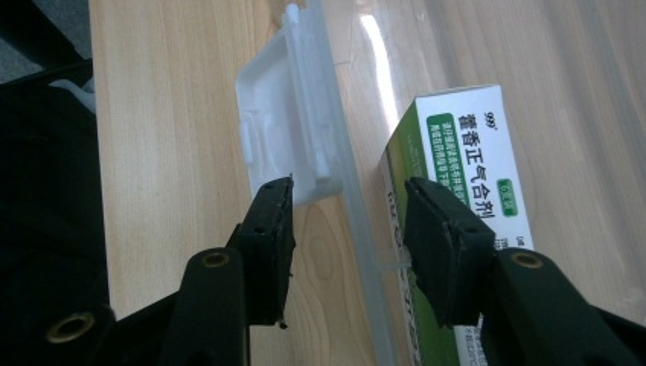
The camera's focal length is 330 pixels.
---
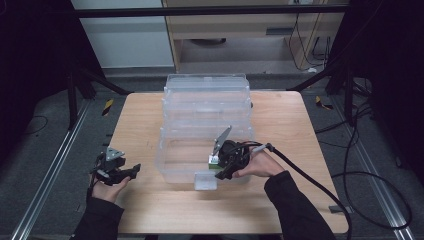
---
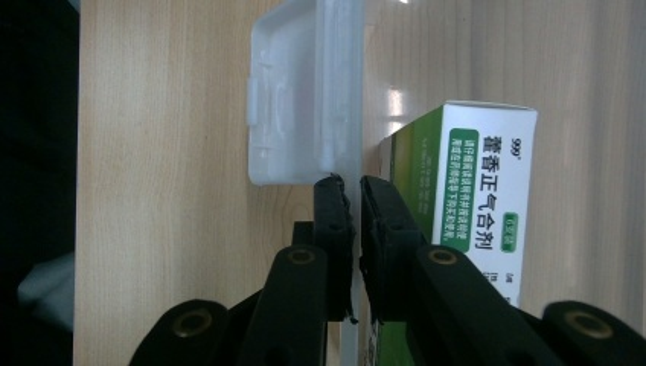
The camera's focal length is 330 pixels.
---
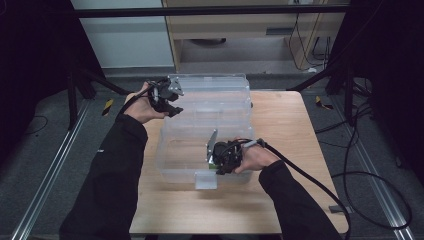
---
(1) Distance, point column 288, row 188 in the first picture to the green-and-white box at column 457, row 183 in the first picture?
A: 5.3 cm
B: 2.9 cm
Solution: A
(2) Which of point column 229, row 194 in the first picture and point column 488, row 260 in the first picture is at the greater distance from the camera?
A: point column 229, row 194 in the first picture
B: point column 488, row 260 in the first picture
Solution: A
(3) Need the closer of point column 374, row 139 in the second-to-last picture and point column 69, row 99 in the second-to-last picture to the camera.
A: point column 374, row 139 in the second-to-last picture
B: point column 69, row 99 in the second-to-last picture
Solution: A
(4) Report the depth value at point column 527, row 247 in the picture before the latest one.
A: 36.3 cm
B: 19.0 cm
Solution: B
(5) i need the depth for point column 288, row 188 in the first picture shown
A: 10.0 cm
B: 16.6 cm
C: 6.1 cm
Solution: A
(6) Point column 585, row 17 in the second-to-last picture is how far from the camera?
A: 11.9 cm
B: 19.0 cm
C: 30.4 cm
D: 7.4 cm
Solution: B
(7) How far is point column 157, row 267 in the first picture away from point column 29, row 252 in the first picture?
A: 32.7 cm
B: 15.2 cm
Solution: B
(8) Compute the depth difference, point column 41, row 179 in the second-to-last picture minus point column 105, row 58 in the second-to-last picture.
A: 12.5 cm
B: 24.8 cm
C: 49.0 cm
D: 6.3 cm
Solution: D
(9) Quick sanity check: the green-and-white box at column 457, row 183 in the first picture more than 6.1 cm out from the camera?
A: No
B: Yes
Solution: B
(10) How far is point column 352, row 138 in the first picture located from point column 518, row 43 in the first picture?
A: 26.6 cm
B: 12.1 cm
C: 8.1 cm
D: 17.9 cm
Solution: B
